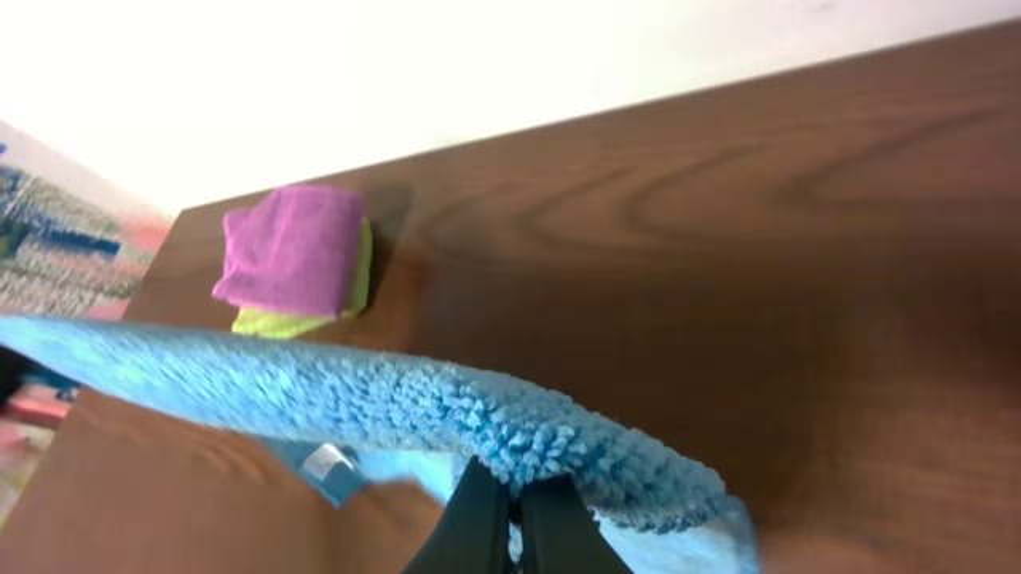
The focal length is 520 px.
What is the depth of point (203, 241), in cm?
76.9
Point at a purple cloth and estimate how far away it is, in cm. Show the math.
Pixel: (292, 236)
Opposite edges: (279, 312), (298, 186)
Span in pixels = √((298 − 279)² + (312 − 186)²) = 127 px
Real span ≈ 12.1 cm
Distance from the camera = focal length × real span / span in pixels = 520 × 12.1 / 127 = 49.5 cm
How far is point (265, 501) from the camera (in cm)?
44.0
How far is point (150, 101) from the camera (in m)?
0.66
